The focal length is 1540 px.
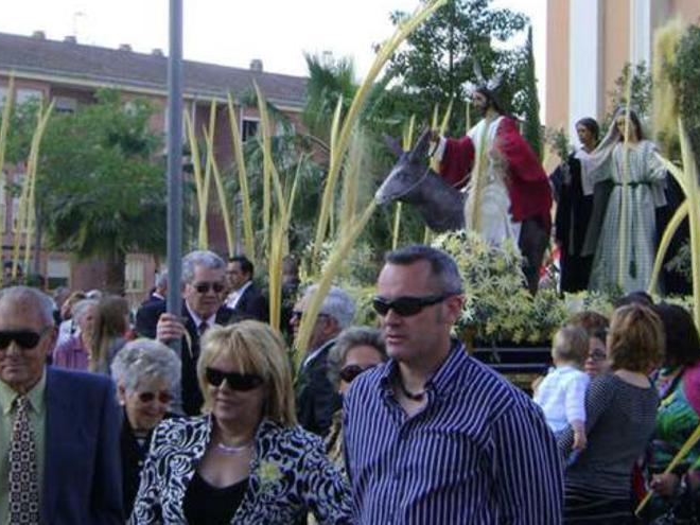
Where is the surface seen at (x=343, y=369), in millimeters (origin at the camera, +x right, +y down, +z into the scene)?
(-28, 429, 6188)

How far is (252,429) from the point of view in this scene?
4.69 m

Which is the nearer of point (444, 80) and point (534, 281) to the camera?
point (534, 281)

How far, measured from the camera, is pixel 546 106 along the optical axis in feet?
93.1

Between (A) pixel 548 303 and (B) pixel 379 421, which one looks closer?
(B) pixel 379 421

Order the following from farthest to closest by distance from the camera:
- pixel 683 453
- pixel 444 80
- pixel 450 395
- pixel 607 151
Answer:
pixel 444 80
pixel 607 151
pixel 683 453
pixel 450 395

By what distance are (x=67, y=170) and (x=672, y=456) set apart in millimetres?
41563

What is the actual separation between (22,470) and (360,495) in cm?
113

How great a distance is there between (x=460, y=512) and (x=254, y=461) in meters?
0.85

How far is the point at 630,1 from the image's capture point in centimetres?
2671

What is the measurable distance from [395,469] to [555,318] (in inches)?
257

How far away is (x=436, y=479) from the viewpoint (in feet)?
13.0

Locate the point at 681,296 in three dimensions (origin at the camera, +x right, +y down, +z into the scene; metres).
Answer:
(2.82, 0.29, 13.18)

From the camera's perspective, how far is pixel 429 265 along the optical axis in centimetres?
419

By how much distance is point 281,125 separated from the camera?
31330mm

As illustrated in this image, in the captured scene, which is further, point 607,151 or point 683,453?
point 607,151

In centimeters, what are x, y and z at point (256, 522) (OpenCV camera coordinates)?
(-27, 76, 451)

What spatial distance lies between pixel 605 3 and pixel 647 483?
20.9 m

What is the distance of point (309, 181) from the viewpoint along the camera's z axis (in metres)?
27.6

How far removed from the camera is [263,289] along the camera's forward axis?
11447mm

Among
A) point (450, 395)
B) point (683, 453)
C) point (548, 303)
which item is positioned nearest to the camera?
point (450, 395)

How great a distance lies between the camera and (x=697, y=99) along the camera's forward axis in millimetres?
19064

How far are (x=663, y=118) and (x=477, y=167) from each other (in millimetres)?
4536
